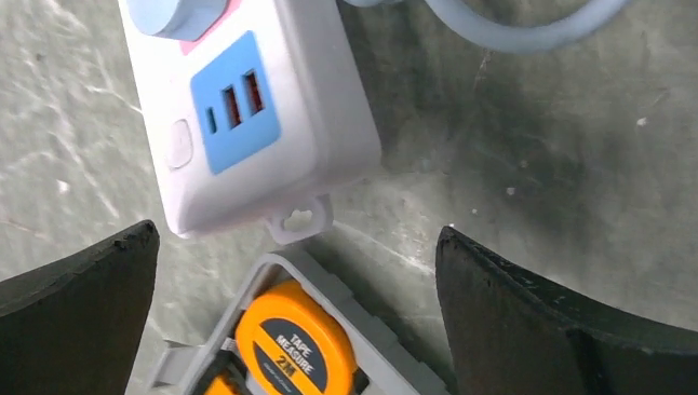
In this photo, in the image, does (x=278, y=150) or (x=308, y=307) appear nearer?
(x=278, y=150)

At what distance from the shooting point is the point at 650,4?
0.14 meters

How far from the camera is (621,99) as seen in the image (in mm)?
147

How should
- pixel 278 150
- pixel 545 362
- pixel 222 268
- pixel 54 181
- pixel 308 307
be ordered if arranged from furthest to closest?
pixel 54 181
pixel 222 268
pixel 308 307
pixel 278 150
pixel 545 362

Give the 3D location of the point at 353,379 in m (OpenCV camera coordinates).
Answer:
(0.002, 0.075, 0.196)

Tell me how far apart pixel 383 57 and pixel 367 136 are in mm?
63

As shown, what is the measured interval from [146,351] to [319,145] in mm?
265

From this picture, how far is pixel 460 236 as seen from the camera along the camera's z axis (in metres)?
0.13

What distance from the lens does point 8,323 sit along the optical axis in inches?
2.85

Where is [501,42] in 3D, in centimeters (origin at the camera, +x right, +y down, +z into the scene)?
(4.2, -4.3, 13.1)

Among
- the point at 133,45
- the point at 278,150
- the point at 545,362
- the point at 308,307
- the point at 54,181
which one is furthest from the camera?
the point at 54,181

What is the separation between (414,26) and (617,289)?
0.376ft

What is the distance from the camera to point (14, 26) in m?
0.33

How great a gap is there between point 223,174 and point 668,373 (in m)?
0.12

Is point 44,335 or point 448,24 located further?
point 448,24

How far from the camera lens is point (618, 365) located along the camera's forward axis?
6.3 cm

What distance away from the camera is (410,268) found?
0.20 m

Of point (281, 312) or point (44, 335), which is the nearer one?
point (44, 335)

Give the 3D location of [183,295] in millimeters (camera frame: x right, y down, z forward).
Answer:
(-102, 60, 281)

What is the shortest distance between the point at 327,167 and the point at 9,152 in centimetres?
37.7

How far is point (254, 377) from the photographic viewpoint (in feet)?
0.73

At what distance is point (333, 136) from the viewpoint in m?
0.12

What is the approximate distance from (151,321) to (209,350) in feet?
0.29
